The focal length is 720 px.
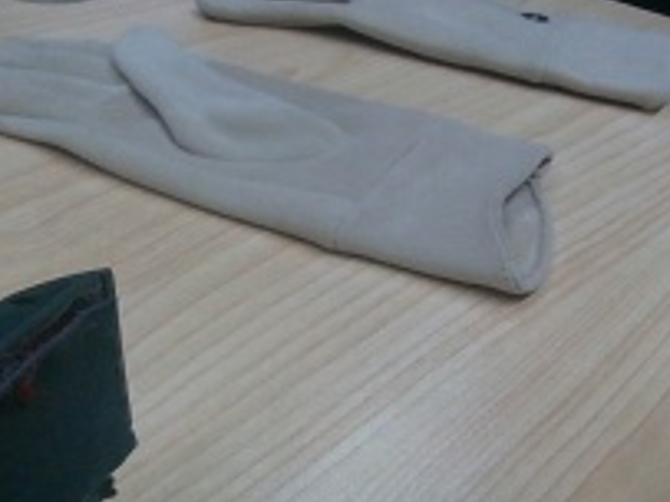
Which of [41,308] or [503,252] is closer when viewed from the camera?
[41,308]

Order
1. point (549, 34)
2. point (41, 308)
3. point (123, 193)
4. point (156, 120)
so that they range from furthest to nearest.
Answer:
point (549, 34) → point (156, 120) → point (123, 193) → point (41, 308)

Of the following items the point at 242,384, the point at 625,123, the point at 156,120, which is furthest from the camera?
the point at 625,123

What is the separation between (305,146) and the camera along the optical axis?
0.251m

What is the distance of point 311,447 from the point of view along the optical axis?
158mm

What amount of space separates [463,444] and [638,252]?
0.101 m

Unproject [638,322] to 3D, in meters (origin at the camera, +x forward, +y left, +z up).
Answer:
(0.192, -0.085, -0.020)

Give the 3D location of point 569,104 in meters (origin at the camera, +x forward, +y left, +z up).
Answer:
(0.307, -0.103, 0.064)

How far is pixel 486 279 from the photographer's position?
0.664ft

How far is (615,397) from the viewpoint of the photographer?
0.556 ft

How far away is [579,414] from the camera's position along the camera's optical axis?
6.51 inches

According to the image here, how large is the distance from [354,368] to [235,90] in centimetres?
13.3

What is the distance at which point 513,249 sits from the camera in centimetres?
21.4

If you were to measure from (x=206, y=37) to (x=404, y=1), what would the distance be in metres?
0.099

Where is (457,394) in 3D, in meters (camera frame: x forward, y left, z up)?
(0.171, -0.030, -0.035)

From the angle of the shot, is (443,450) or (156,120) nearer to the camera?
(443,450)

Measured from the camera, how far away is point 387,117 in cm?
27.6

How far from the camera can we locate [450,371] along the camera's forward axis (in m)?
0.177

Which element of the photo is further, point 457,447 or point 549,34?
point 549,34

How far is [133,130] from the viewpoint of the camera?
260mm

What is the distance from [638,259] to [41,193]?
193 mm

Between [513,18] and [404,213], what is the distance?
0.564 feet

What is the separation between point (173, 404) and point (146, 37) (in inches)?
6.93
